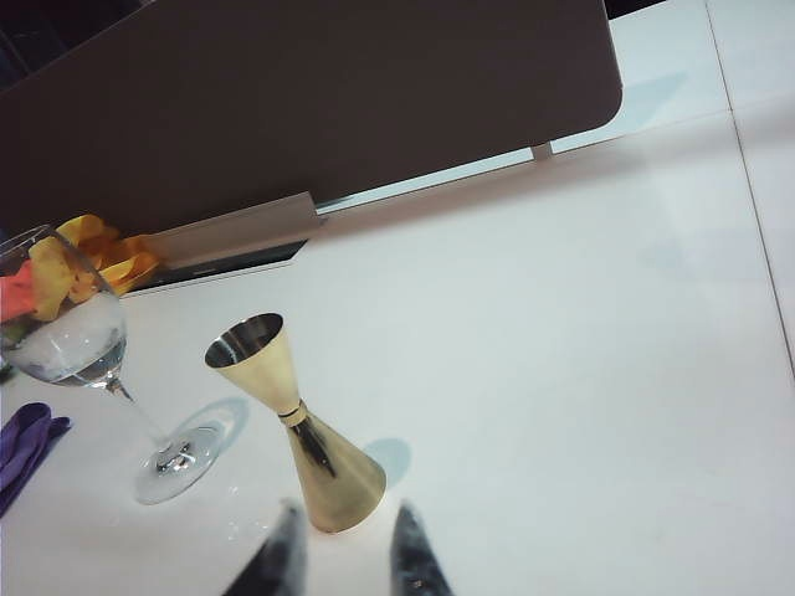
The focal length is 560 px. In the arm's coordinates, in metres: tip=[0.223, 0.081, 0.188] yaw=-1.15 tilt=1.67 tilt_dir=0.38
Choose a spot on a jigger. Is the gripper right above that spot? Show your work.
Jigger: at (299, 428)
Where the gripper would land: below the image
Offset right in the image ≈ -0.096 m
Offset up in the image ≈ 0.180 m
Image right, in the arm's axes = (cos(yaw), sin(yaw)) = (cos(-1.15), sin(-1.15)) = (0.408, -0.913)
Image up, in the arm's axes = (-sin(yaw), cos(yaw)) = (0.913, 0.408)
Move = offset right · image right + offset up · image up = -0.096 · (0.408, -0.913) + 0.180 · (0.913, 0.408) = (0.125, 0.161) m
New position = tip + move = (0.223, 0.081) + (0.125, 0.161) = (0.348, 0.242) m
Distance to move = √(0.125² + 0.161²) = 0.204 m
Lined up (within 0.02 m)? 0.204 ≥ 0.02, so no
